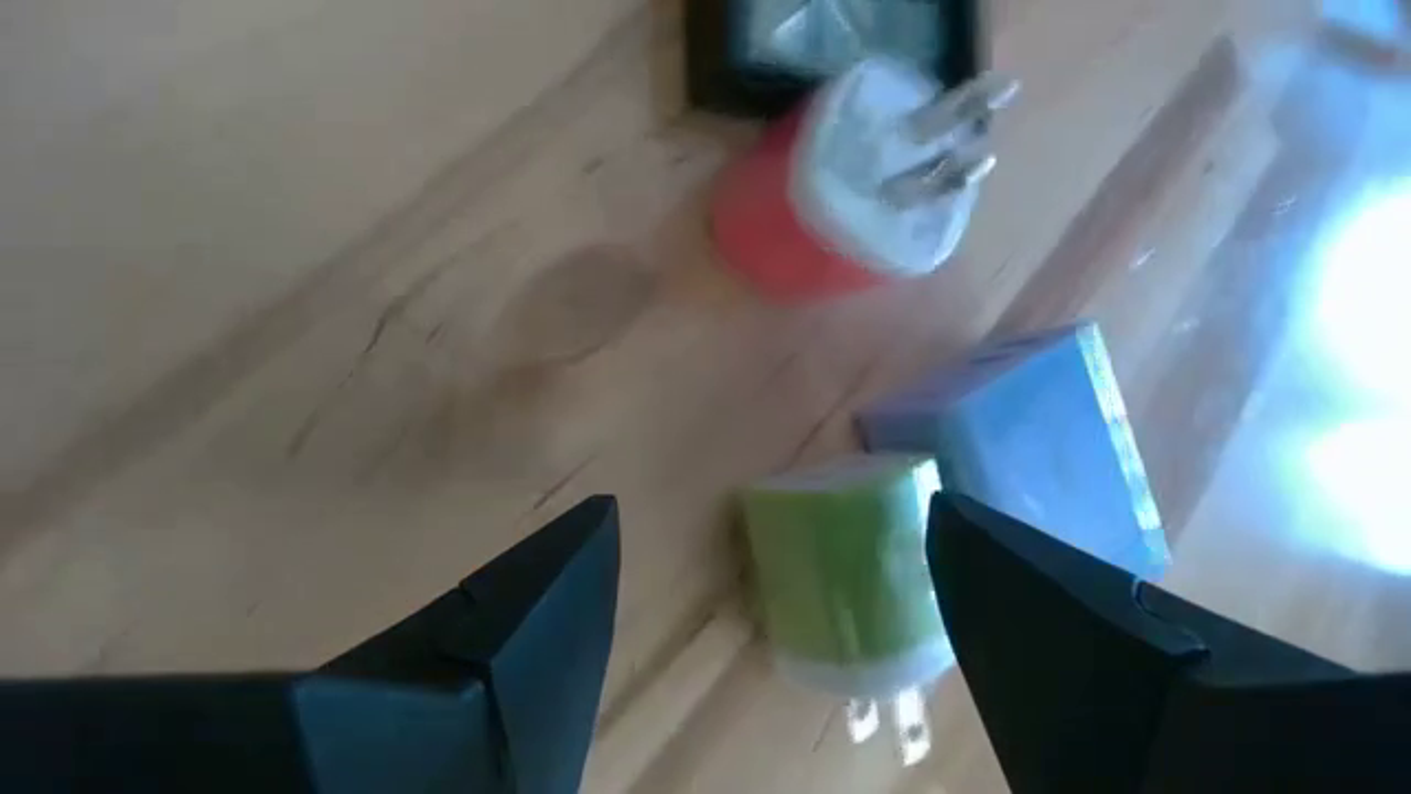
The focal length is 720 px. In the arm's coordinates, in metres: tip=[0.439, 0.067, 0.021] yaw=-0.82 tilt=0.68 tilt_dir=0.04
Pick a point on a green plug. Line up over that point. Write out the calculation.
Green plug: pixel (849, 576)
Where the gripper would land: (768, 518)
Offset right in the picture ≈ 0.011 m
Offset up in the picture ≈ -0.009 m
Picture right, in the arm's axes = (cos(yaw), sin(yaw)) = (cos(-0.82), sin(-0.82)) = (0.682, -0.731)
Picture up, in the arm's axes = (-sin(yaw), cos(yaw)) = (0.731, 0.682)
Move = offset right × picture right + offset up × picture up = 0.011 × (0.682, -0.731) + (-0.009) × (0.731, 0.682) = (0.001, -0.014) m
Target = tip + move = (0.439, 0.067) + (0.001, -0.014) = (0.440, 0.053) m
Distance to move = √(0.001² + (-0.014)²) = 0.014 m
Lined up already (within 0.02 m)? 0.014 < 0.02, so yes
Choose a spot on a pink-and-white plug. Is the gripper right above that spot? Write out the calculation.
Pink-and-white plug: pixel (849, 179)
Where the gripper would land: (768, 518)
Offset right in the picture ≈ 0.005 m
Offset up in the picture ≈ 0.050 m
Picture right, in the arm's axes = (cos(yaw), sin(yaw)) = (cos(-0.82), sin(-0.82)) = (0.682, -0.731)
Picture up, in the arm's axes = (-sin(yaw), cos(yaw)) = (0.731, 0.682)
Move = offset right × picture right + offset up × picture up = 0.005 × (0.682, -0.731) + 0.050 × (0.731, 0.682) = (0.040, 0.030) m
Target = tip + move = (0.439, 0.067) + (0.040, 0.030) = (0.479, 0.097) m
Distance to move = √(0.040² + 0.030²) = 0.050 m
Lined up (within 0.02 m)? 0.050 ≥ 0.02, so no
